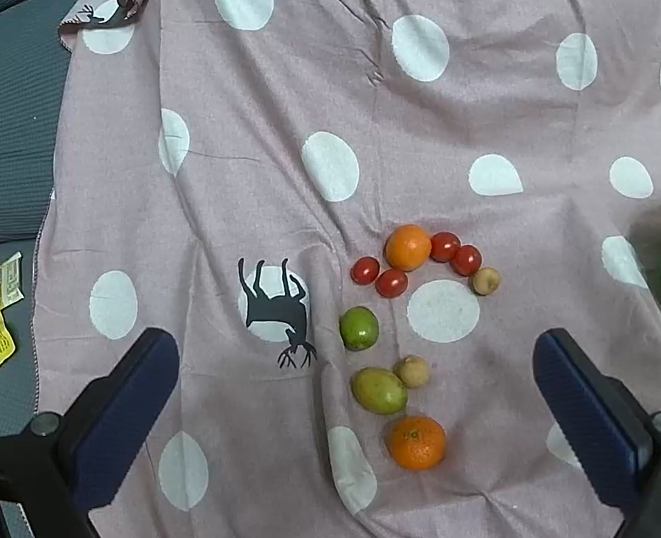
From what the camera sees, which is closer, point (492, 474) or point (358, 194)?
point (492, 474)

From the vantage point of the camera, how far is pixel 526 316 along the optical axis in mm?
368

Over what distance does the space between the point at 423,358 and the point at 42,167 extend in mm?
490

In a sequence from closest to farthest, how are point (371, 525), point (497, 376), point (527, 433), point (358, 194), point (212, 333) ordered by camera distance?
point (371, 525), point (527, 433), point (497, 376), point (212, 333), point (358, 194)

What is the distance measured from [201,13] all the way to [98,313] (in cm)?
33.1

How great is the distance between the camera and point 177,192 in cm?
40.7

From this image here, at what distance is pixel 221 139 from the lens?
0.40 metres

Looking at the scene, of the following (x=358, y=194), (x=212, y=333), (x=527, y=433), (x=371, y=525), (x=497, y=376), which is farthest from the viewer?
(x=358, y=194)

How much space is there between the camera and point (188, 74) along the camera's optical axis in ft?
1.27

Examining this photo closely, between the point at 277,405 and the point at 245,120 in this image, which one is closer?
the point at 277,405

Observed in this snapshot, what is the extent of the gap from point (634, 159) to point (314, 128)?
43.3cm

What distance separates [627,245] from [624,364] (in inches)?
5.33

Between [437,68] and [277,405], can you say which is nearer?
[277,405]

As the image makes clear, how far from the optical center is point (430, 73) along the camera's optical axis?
405mm

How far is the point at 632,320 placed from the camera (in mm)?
312

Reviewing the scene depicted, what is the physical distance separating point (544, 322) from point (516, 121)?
0.782 feet

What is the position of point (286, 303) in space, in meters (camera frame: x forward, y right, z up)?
(0.398, -0.041, -0.032)

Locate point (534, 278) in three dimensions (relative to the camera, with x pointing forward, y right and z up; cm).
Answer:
(39.2, 20.1, -1.3)

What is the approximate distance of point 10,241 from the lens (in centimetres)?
51.6

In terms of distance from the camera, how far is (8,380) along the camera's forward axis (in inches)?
14.70

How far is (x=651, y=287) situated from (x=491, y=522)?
0.28 meters

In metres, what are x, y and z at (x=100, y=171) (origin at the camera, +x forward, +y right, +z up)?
(0.413, -0.254, 0.098)

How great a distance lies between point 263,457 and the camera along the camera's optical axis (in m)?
0.31
